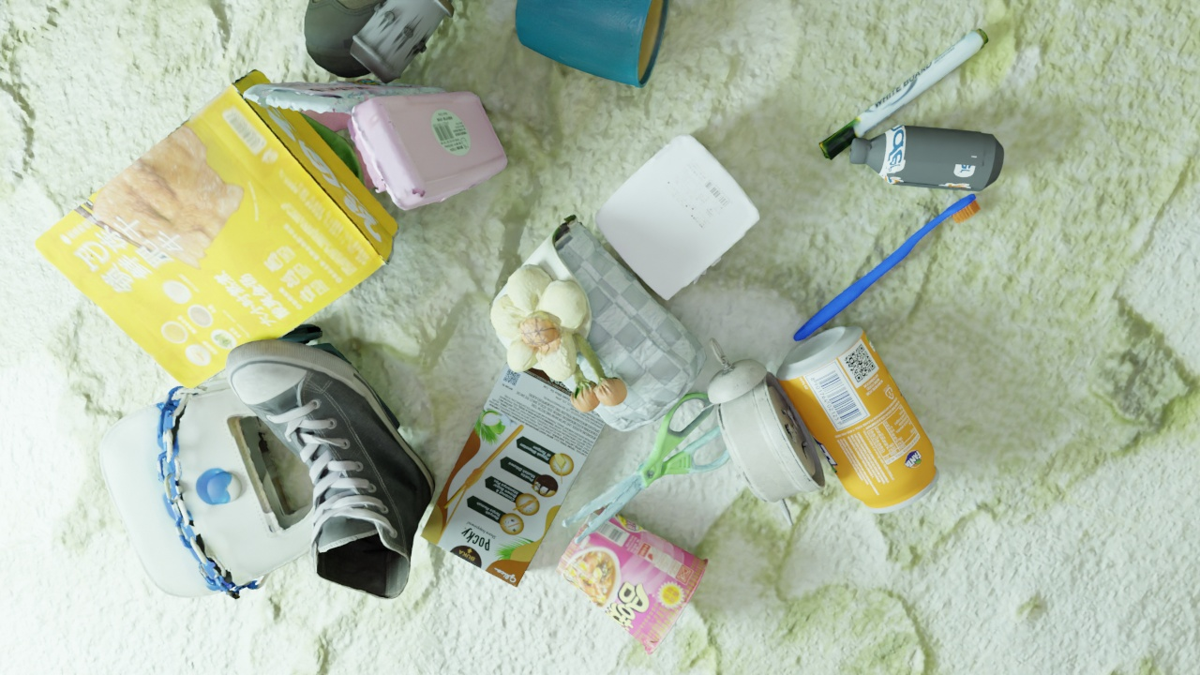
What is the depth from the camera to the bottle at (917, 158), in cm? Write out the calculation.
Opposite edges: (850, 151), (1002, 163)
Real size across the view ≈ 12.0 cm
Apparent size = √((1002 − 850)² + (163 − 151)²) = 152 px
Focal length ≈ 860 px
Distance = focal length × real size / apparent size = 860 × 12.0 / 152 = 67.9 cm
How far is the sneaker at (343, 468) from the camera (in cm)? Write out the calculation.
Opposite edges: (278, 339), (399, 595)
Real size across the view ≈ 23.2 cm
Apparent size = √((399 − 278)² + (595 − 339)²) = 283 px
Distance = focal length × real size / apparent size = 860 × 23.2 / 283 = 70.5 cm
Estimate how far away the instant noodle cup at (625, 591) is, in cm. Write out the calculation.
Opposite edges: (570, 542), (681, 612)
Real size across the view ≈ 11.6 cm
Apparent size = √((681 − 570)² + (612 − 542)²) = 131 px
Distance = focal length × real size / apparent size = 860 × 11.6 / 131 = 76.2 cm
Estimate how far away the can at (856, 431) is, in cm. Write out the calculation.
Opposite edges: (809, 338), (909, 504)
Real size across the view ≈ 15.9 cm
Apparent size = √((909 − 809)² + (504 − 338)²) = 194 px
Distance = focal length × real size / apparent size = 860 × 15.9 / 194 = 70.5 cm
